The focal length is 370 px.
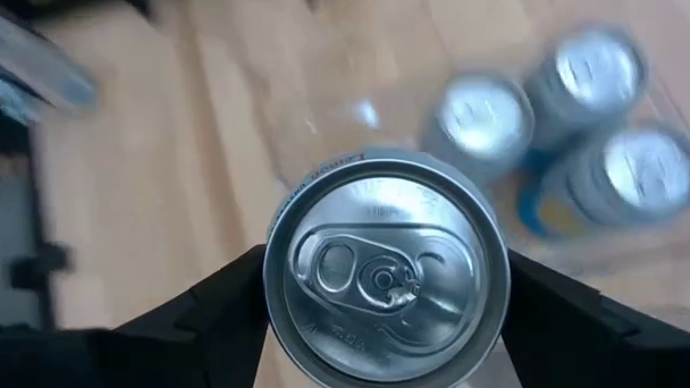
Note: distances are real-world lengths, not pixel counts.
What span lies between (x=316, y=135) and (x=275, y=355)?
20.8 cm

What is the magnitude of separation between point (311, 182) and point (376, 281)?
0.026m

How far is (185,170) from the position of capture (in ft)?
1.222

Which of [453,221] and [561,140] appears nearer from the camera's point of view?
[453,221]

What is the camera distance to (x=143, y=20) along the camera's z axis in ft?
1.392

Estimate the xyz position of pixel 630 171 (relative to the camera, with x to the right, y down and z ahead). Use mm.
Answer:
(166, -13, 210)

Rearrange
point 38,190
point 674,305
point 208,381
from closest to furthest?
point 208,381, point 674,305, point 38,190

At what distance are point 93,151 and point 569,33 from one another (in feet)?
1.681

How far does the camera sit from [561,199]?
9.79 inches

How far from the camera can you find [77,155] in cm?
38.7

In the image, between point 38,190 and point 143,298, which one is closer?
point 143,298

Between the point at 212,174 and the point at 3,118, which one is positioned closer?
the point at 212,174

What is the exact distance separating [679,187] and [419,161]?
210 mm

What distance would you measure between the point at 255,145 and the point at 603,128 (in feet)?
0.956

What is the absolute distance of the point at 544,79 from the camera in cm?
23.4

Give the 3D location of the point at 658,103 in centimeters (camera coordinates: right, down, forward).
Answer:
(30.5, -8.8, 34.9)

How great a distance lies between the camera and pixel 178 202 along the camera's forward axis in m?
0.364

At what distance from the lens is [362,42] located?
0.394m

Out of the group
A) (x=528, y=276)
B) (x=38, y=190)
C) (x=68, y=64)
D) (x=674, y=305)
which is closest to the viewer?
(x=528, y=276)

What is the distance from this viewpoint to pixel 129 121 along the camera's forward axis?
1.286 ft

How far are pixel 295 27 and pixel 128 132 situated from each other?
211 millimetres

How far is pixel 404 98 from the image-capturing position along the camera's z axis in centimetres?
37.3

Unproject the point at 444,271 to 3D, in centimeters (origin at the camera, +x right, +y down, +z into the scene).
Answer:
(2.2, 1.7, 8.0)
